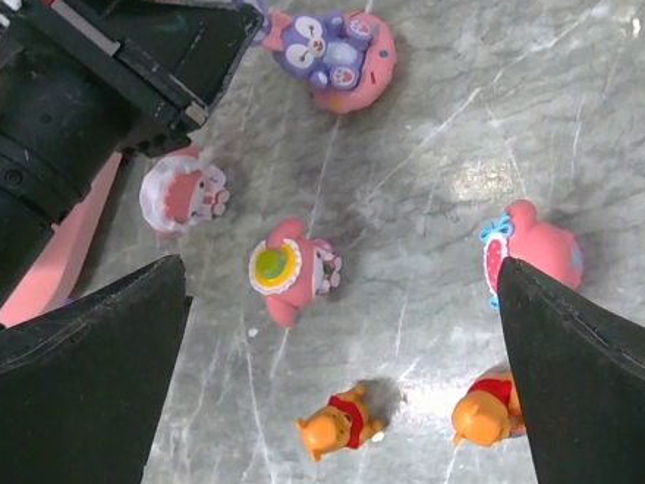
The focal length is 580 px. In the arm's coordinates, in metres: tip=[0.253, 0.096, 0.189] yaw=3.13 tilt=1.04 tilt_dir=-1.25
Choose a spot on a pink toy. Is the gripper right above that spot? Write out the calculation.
Pink toy: at (518, 233)
Where the gripper would land: (495, 260)
Offset right in the image: about 0.011 m
Offset up in the image: about 0.012 m
Image right, in the arm's axes = (cos(yaw), sin(yaw)) = (cos(3.13), sin(3.13)) = (-1.000, 0.012)
Image up, in the arm's axes = (-sin(yaw), cos(yaw)) = (-0.012, -1.000)
Move = offset right * image right + offset up * image up = 0.011 * (-1.000, 0.012) + 0.012 * (-0.012, -1.000) = (-0.011, -0.012) m
Goal = tip + move = (0.253, 0.096) + (-0.011, -0.012) = (0.242, 0.084) m
Length of the move = sqrt((-0.011)^2 + (-0.012)^2) = 0.016 m
Lined up (within 0.02 m)? 0.016 < 0.02, so yes
